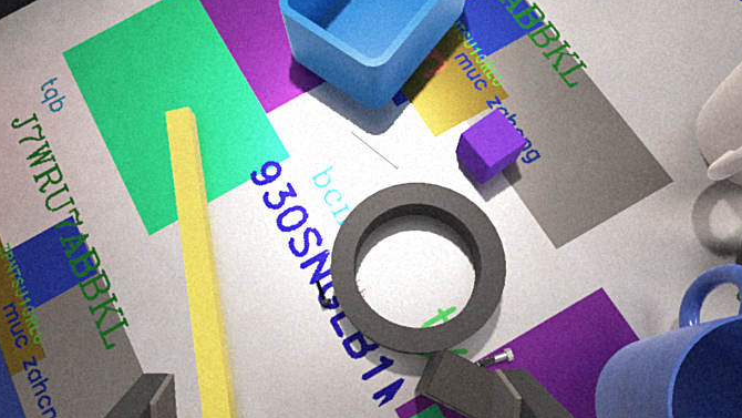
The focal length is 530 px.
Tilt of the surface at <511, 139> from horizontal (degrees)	0
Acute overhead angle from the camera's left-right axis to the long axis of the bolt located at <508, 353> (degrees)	19
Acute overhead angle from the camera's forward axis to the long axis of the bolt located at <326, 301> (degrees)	19
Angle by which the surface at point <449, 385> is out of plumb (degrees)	90
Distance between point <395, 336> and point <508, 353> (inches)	2.8
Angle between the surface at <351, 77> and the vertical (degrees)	0
